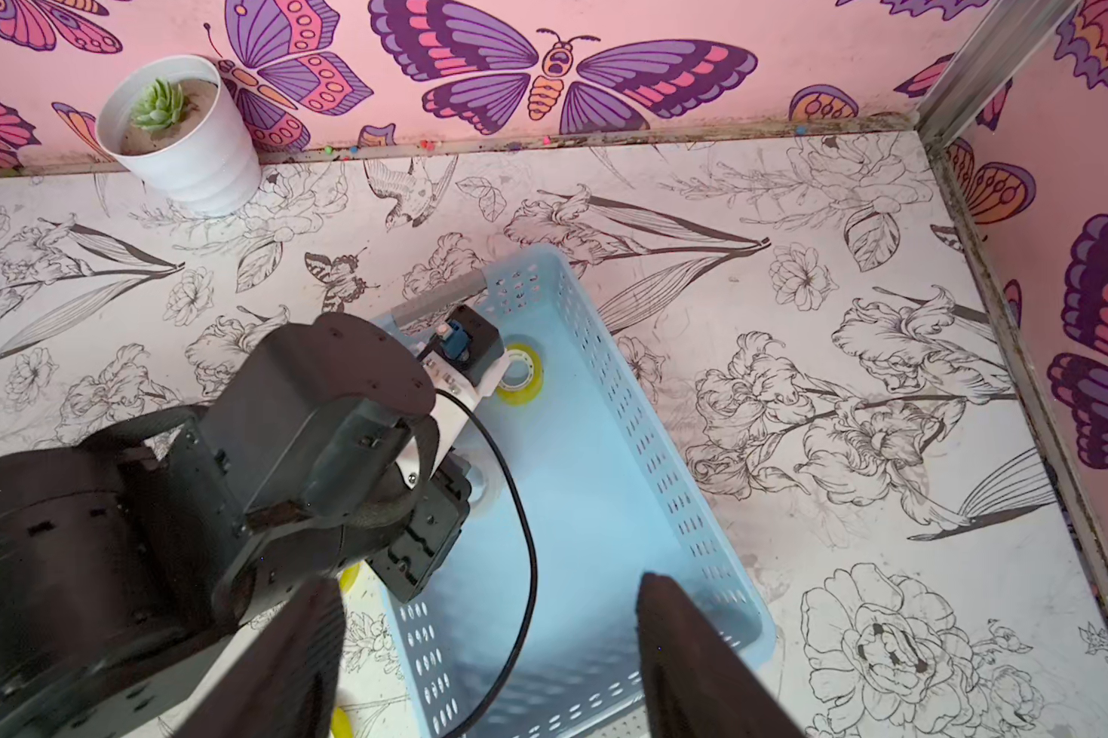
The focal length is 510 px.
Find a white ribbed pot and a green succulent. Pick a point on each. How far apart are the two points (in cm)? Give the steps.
White ribbed pot: pixel (201, 171), depth ~ 51.4 cm
Green succulent: pixel (161, 105), depth ~ 50.9 cm
Gap across the image ~ 7.1 cm
Depth gap = 51.4 - 50.9 = 0.5 cm
Straight-line distance = sqrt(gap across the image**2 + depth gap**2) = sqrt(7.1**2 + 0.5**2) = 7.1 cm
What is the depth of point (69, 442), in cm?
49.2
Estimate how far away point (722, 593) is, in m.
0.340
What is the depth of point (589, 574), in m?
0.388
